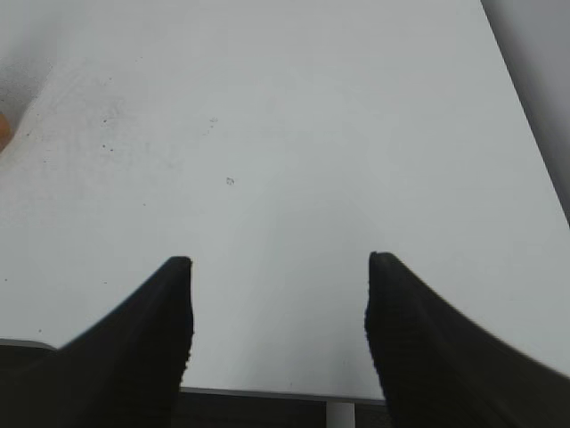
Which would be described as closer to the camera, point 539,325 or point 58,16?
point 539,325

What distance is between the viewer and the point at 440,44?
0.563m

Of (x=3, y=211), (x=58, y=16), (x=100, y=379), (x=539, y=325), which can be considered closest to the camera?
(x=100, y=379)

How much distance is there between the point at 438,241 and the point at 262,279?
6.31 inches

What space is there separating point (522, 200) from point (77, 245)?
0.405 metres

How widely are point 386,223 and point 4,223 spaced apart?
0.332 m

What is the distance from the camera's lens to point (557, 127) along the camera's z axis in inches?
19.35

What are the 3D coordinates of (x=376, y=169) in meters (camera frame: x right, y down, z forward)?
(0.089, -0.028, 0.434)

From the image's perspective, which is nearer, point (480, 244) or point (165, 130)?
point (480, 244)

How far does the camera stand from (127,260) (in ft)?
1.188

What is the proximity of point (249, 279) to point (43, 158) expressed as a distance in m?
0.236

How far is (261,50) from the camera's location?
537 mm

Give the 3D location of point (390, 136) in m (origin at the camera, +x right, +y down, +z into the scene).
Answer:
(0.109, -0.064, 0.461)

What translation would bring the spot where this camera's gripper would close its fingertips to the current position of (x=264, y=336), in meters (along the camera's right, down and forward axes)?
(-0.016, 0.079, 0.210)

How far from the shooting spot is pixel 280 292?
0.353 meters

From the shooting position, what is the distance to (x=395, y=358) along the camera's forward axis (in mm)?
98

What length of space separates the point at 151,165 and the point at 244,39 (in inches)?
8.76

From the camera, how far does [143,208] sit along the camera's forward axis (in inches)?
15.47

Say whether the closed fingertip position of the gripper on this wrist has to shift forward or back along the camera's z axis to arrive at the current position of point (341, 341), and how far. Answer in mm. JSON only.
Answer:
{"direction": "forward", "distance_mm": 211}

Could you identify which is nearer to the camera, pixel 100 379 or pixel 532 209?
pixel 100 379

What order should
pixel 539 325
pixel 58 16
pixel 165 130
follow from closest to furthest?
1. pixel 539 325
2. pixel 165 130
3. pixel 58 16

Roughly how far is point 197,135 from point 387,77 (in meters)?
0.236

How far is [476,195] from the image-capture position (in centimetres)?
42.1

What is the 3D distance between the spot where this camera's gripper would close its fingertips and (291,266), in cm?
24.8

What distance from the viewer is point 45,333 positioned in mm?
324

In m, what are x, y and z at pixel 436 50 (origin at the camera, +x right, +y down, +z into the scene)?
(0.189, -0.186, 0.555)

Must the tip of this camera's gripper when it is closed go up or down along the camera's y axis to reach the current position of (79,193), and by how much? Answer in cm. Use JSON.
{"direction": "up", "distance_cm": 3.0}
